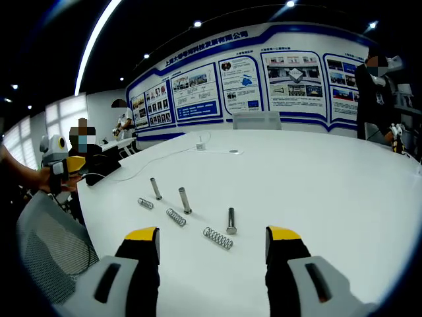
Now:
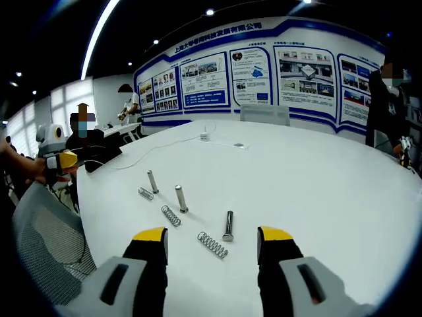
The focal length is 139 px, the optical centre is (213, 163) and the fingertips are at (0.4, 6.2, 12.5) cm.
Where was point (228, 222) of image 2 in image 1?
[230, 217]
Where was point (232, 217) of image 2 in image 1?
[233, 212]
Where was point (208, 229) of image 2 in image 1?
[212, 225]
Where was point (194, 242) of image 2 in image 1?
[199, 237]
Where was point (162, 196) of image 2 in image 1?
[165, 202]
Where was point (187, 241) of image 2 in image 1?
[193, 238]
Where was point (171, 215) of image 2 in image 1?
[177, 216]
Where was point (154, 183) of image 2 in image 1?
[157, 190]
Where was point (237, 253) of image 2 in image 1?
[241, 245]
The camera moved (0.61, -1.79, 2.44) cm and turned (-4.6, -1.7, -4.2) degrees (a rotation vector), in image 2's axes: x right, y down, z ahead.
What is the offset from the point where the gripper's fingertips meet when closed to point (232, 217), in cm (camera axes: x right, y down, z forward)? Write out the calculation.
Same point in image 1: (233, 212)
Lens distortion: small
With the camera's turn undone = (233, 212) rotated by (4.6, 1.7, 4.2) degrees = (234, 201)
Disparity in y = 201 - 217 = -16 px
Pixels from centre = 201 - 163 = 38 px
Depth = (focal length * move down - pixels from centre * move ahead) / disparity = (139 * (-1.79) - 38 * 2.44) / (-16) = (-248.81 - 92.72) / (-16) = -341.53 / (-16) = 21.3 cm
Right of the camera ≈ 3.1 cm
Down from the camera ≈ 8.7 cm
Offset = (right, down, depth) - fingertips = (3.1, 8.7, 21.3) - (0.4, 6.2, 12.5) = (2.7, 2.5, 8.8) cm
Is that point where the fingertips would close? no
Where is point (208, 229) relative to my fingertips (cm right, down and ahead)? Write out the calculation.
Same point in image 1: (212, 225)
Lens distortion: small
With the camera's turn undone = (212, 225) rotated by (4.6, 1.7, 4.2) degrees = (212, 212)
Disparity in y = 212 - 229 = -17 px
Pixels from centre = 212 - 163 = 49 px
Depth = (focal length * move down - pixels from centre * move ahead) / disparity = (139 * (-1.79) - 49 * 2.44) / (-17) = (-248.81 - 119.56) / (-17) = -368.37 / (-17) = 21.7 cm
Right of the camera ≈ -0.8 cm
Down from the camera ≈ 11.1 cm
Offset = (right, down, depth) - fingertips = (-0.8, 11.1, 21.7) - (0.4, 6.2, 12.5) = (-1.2, 4.9, 9.2) cm
Is that point where the fingertips would close? no
